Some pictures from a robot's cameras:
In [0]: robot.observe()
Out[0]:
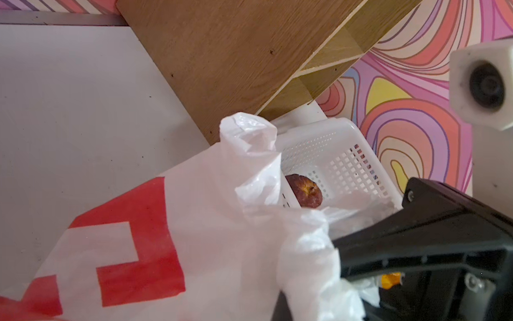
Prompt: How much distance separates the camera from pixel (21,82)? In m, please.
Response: about 0.323 m

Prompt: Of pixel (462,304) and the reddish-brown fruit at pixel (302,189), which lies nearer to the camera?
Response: pixel (462,304)

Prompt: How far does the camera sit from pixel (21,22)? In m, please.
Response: about 0.365 m

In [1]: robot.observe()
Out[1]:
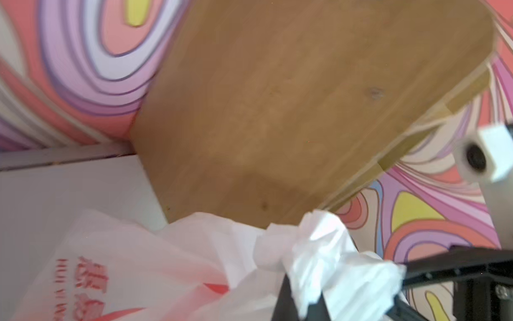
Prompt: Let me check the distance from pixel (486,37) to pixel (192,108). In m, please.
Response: about 0.297 m

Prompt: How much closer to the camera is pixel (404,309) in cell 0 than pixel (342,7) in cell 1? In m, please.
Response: 0.081 m

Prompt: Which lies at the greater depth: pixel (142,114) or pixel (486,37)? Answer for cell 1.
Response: pixel (142,114)

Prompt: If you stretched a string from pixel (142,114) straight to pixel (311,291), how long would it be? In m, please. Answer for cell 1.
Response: about 0.403 m

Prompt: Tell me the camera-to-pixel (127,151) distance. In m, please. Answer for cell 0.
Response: about 0.353 m

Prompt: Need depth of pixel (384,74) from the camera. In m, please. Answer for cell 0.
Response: about 0.618 m

